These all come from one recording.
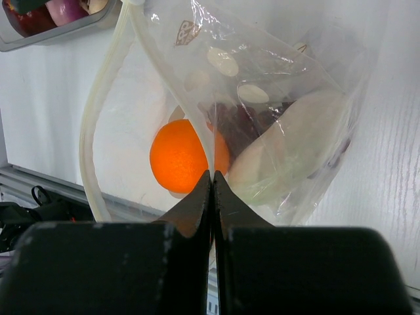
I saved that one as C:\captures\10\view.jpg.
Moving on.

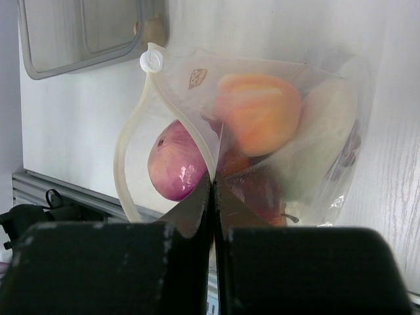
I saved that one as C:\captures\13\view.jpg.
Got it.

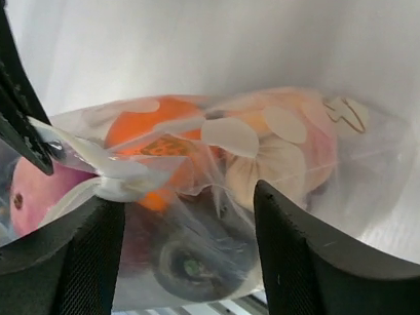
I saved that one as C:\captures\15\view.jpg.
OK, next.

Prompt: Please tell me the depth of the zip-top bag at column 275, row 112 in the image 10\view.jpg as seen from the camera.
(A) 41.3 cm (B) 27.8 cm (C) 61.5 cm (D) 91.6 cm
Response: (B) 27.8 cm

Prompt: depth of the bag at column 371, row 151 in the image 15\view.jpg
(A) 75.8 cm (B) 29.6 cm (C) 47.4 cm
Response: (B) 29.6 cm

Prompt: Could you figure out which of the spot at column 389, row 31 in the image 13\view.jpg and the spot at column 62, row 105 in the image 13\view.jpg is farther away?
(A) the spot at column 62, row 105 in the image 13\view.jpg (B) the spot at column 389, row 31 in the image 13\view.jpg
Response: (A) the spot at column 62, row 105 in the image 13\view.jpg

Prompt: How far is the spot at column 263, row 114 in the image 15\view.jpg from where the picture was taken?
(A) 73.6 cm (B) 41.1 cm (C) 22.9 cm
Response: (C) 22.9 cm

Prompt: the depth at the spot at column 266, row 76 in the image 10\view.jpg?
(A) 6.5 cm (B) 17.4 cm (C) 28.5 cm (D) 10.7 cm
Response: (C) 28.5 cm

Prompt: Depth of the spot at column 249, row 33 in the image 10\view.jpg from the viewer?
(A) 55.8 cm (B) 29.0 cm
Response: (B) 29.0 cm

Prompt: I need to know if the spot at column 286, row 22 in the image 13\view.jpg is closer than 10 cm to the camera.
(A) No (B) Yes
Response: (A) No

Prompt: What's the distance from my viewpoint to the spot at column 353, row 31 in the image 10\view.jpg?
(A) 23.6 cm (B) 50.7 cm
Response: (A) 23.6 cm

